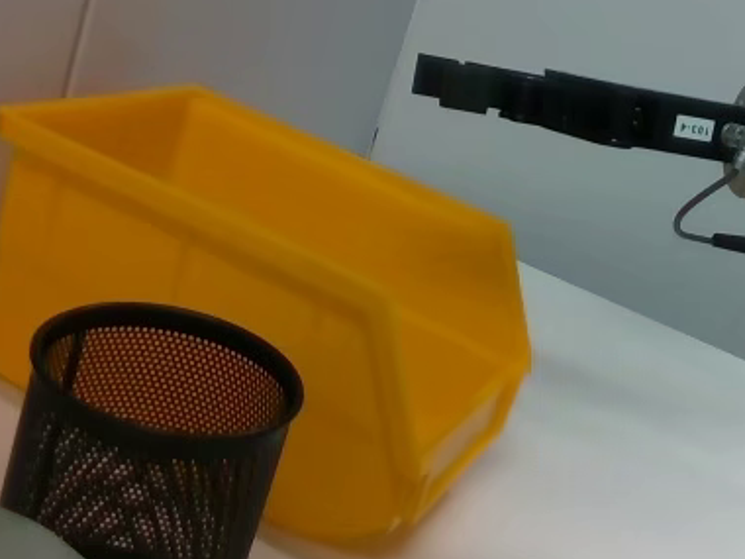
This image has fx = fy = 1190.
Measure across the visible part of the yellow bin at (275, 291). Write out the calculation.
Actual span ≈ 24.0 cm
Edge pixels: (3, 203), (502, 425)
Apparent span = √((502 - 3)² + (425 - 203)²) = 546 px
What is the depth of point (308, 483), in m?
0.475
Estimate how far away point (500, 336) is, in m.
0.573
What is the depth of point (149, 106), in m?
0.571
